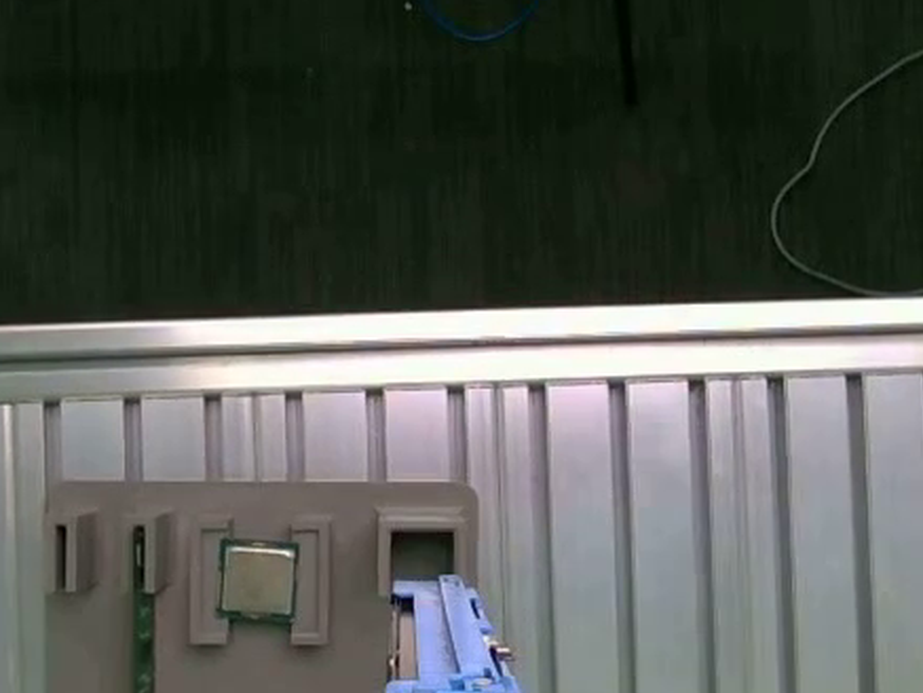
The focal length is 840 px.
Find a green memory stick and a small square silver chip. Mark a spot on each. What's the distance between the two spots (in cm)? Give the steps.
Green memory stick: pixel (144, 637), depth ≈ 38.5 cm
Small square silver chip: pixel (258, 582), depth ≈ 38.5 cm
Offset in the image plane ≈ 5.9 cm
Depth offset = 38.5 − 38.5 = 0.0 cm
Distance = √(offset in the image plane² + depth offset²) = √(5.9² + 0.0²) = 5.9 cm
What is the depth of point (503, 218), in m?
1.238
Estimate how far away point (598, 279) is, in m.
1.239
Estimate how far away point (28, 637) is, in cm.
40.3
